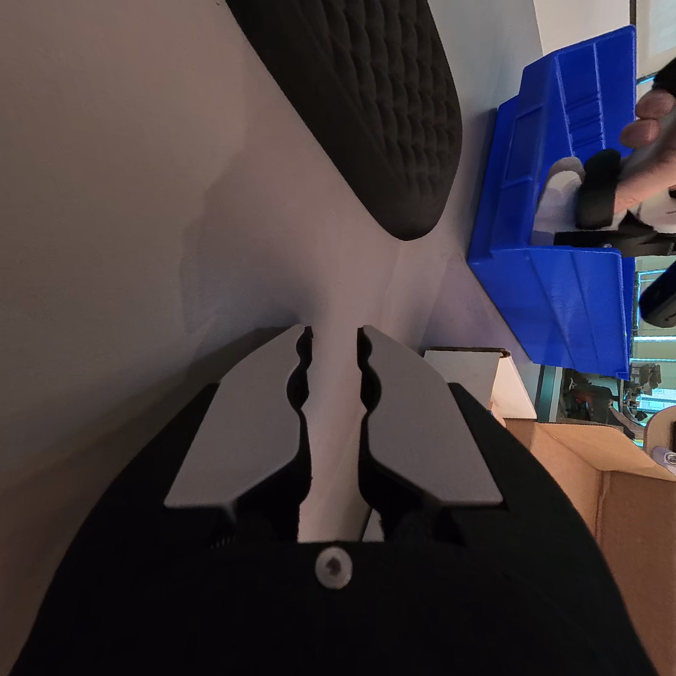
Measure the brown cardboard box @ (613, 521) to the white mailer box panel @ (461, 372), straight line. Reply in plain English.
A straight line from the brown cardboard box @ (613, 521) to the white mailer box panel @ (461, 372) would be 21.3 centimeters long.
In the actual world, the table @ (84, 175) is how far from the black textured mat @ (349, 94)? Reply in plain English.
The Euclidean distance from the table @ (84, 175) to the black textured mat @ (349, 94) measures 11.1 centimeters.
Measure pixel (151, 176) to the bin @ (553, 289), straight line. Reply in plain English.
Pixel (151, 176) and the bin @ (553, 289) sit about 29.3 centimeters from each other.
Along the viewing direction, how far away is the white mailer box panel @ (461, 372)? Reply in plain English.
Looking through the camera, the white mailer box panel @ (461, 372) is about 19.8 centimeters away.
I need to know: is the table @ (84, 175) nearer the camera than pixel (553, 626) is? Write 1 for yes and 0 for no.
0
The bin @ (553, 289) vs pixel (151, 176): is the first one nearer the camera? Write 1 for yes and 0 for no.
0
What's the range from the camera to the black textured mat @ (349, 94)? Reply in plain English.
The black textured mat @ (349, 94) has a depth from the camera of 14.3 centimeters.
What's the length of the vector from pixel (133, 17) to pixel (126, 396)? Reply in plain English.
The estimated distance from pixel (126, 396) to pixel (133, 17) is 11.5 centimeters.
